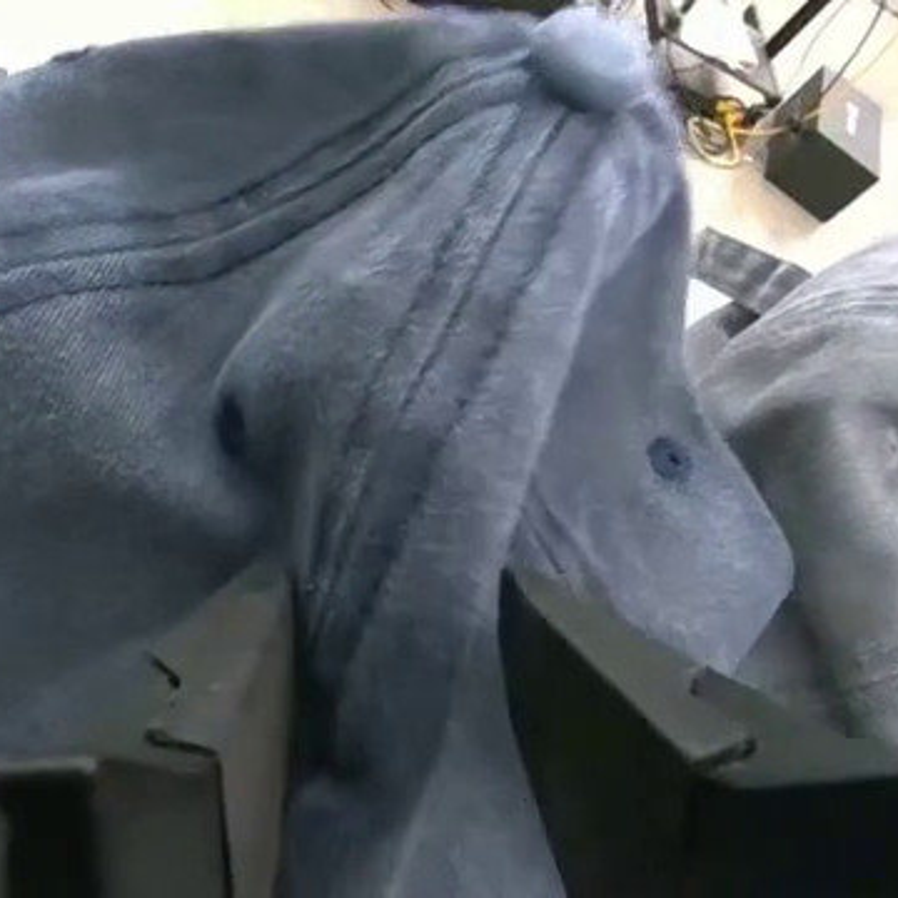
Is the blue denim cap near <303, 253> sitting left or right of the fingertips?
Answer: left
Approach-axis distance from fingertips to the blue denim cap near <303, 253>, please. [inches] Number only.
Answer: 1.0
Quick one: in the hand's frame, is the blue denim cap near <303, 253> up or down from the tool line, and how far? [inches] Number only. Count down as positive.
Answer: -1.7
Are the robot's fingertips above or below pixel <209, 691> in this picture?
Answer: above
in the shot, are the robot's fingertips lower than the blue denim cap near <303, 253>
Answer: yes
